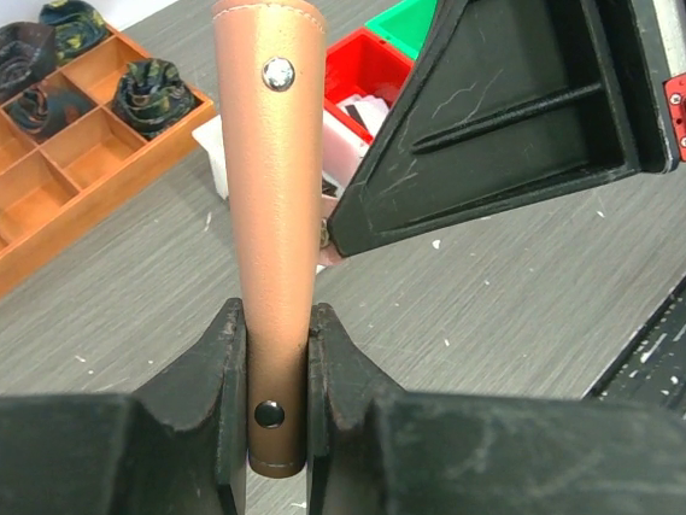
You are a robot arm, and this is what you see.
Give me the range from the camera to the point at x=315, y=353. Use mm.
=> Depth: 105 millimeters.
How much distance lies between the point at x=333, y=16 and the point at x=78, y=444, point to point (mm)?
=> About 767 millimeters.
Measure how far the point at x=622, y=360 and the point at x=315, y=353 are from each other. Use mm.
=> Just about 492 millimeters.
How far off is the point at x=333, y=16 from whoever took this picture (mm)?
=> About 716 millimeters from the camera.
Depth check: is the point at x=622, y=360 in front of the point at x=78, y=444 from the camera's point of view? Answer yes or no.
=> No
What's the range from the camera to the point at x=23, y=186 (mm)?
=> Estimated at 524 millimeters.
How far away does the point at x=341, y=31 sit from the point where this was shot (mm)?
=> I'd say 702 millimeters.
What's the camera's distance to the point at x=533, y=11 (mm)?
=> Looks like 141 millimeters.
